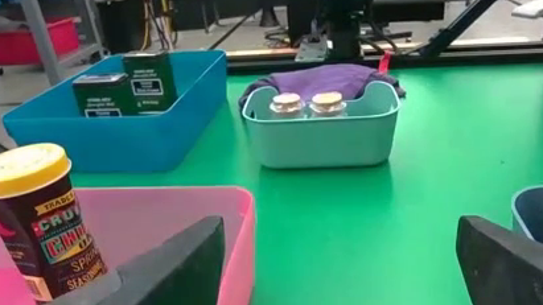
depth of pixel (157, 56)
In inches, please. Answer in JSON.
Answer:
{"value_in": 22.9}
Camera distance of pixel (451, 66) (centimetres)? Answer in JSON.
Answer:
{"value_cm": 68.5}
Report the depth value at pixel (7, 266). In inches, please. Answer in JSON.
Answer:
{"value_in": 13.5}
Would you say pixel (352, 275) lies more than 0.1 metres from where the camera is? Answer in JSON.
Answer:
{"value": true}
